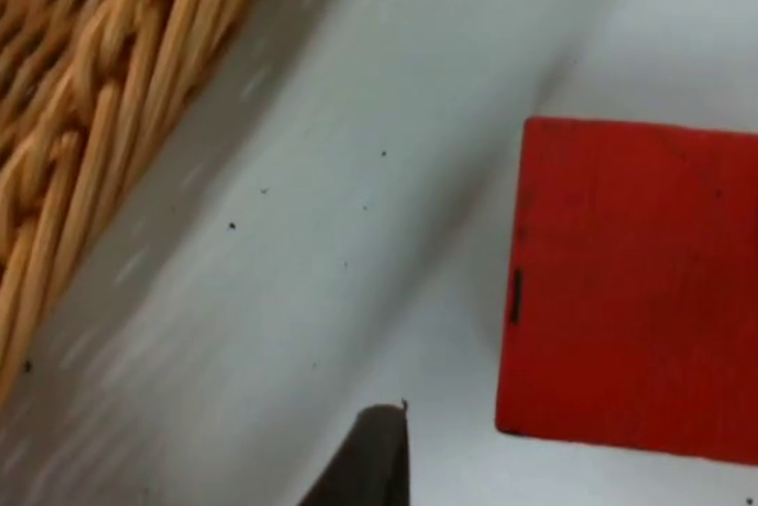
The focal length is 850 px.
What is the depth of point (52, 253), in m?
0.12
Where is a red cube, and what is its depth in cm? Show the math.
Pixel: (676, 294)
Edges: (660, 452), (694, 130)
Apparent size = √((694 - 660)² + (452 - 130)²) = 324 px
True size ≈ 4.7 cm
Depth = focal length × true size / apparent size = 850 × 4.7 / 324 = 12.3 cm
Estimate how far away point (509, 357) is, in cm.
12.7
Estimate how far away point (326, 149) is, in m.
0.18
